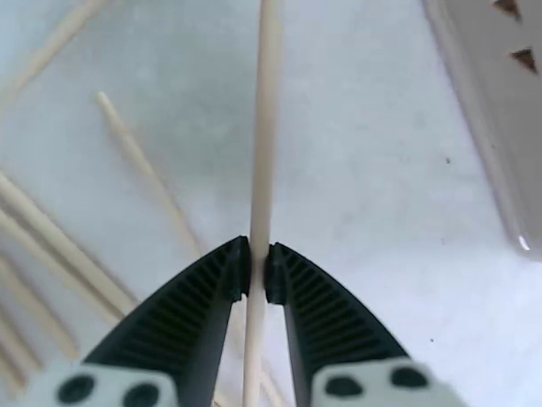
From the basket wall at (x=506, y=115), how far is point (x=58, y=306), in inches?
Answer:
Approximately 7 inches.
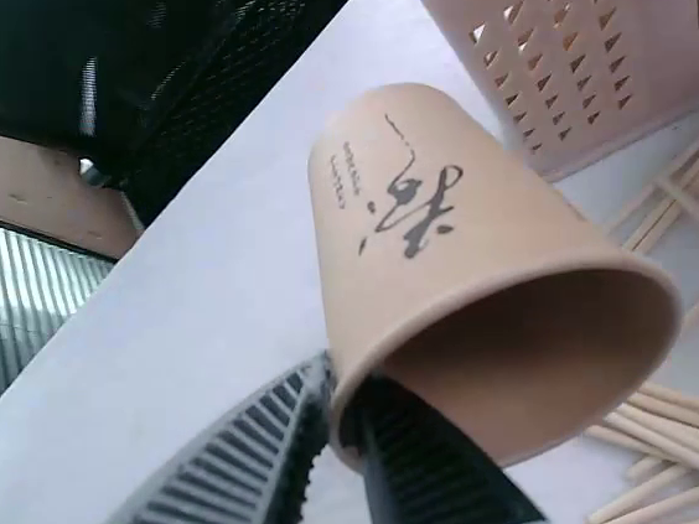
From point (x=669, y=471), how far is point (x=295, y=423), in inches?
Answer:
Approximately 8 inches.
